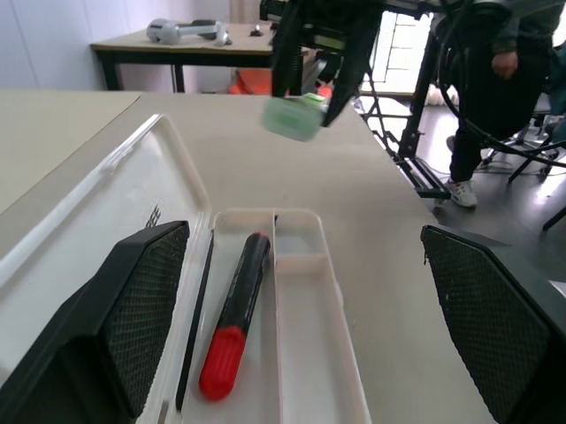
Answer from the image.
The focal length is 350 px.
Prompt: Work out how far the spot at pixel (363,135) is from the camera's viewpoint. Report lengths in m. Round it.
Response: approx. 0.52 m

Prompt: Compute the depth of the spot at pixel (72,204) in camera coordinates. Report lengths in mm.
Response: approx. 137 mm

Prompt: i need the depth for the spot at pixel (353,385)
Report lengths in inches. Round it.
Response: approx. 7 in

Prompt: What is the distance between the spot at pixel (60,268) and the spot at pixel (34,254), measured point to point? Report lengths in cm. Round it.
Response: approx. 1 cm

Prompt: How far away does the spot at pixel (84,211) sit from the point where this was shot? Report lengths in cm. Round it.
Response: approx. 15 cm

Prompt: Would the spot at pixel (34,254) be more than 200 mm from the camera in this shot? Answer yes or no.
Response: no

